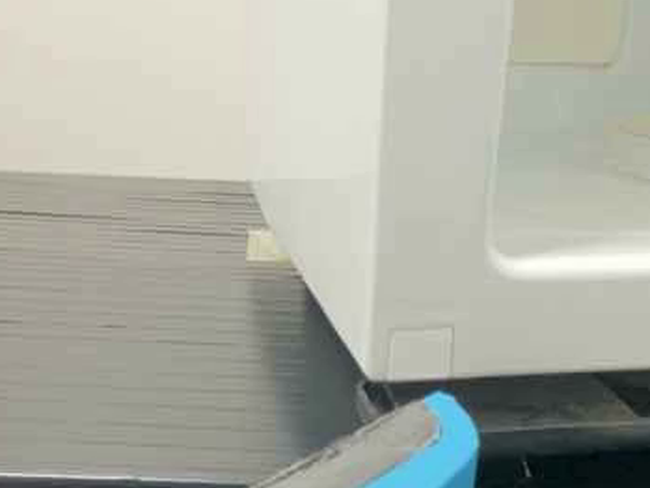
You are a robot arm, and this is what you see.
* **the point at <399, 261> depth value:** 23.6cm
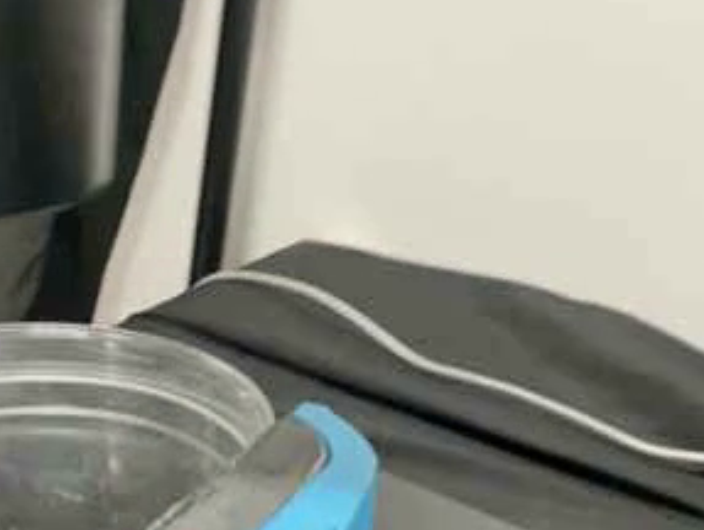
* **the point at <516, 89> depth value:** 89.9cm
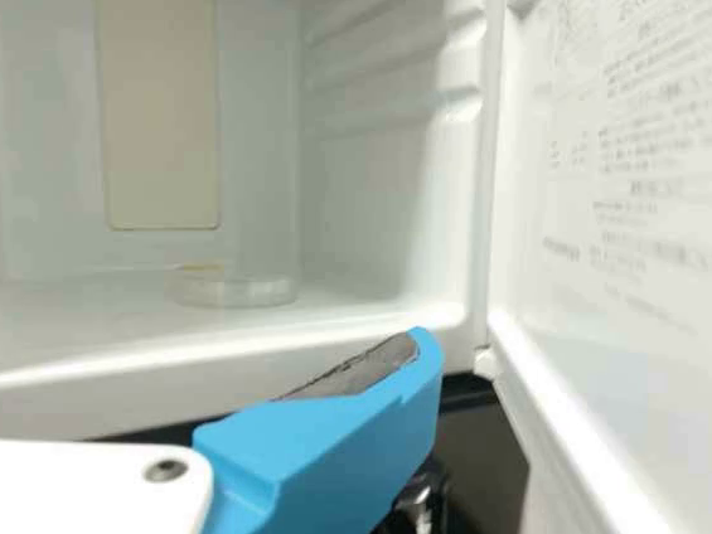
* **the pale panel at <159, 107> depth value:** 48.8cm
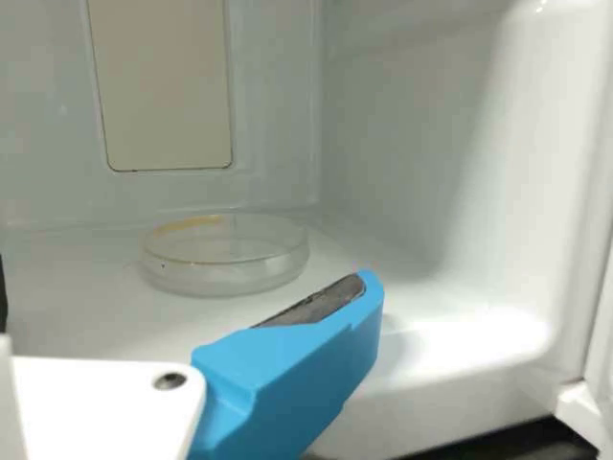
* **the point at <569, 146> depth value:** 14.9cm
